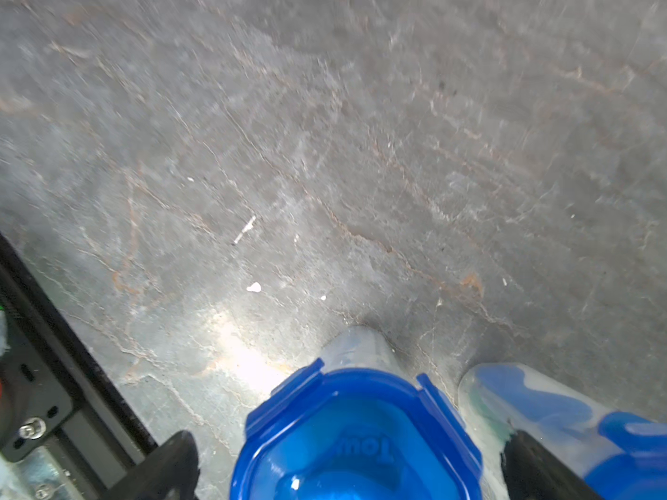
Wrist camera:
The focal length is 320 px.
To center the gripper's aim on the blue lid at column 357, row 471, which vertical direction in the camera picture? Answer: down
